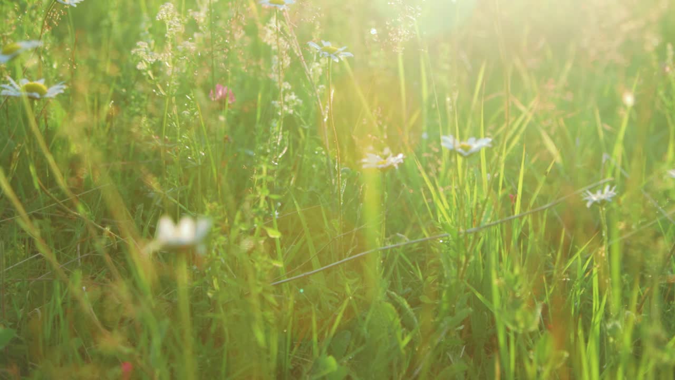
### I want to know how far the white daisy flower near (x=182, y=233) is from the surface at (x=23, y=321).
12.0 inches

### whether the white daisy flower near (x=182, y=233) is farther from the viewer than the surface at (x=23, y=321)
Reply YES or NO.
NO

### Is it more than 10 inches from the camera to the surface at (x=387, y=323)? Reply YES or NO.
YES

